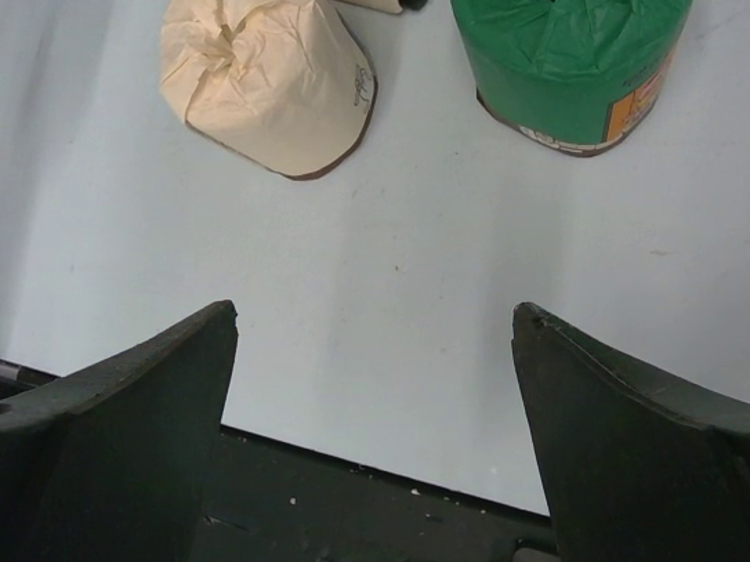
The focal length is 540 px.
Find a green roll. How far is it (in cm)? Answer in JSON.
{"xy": [571, 7], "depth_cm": 23.3}
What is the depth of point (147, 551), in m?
0.09
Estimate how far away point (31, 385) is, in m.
0.48
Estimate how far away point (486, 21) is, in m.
0.25
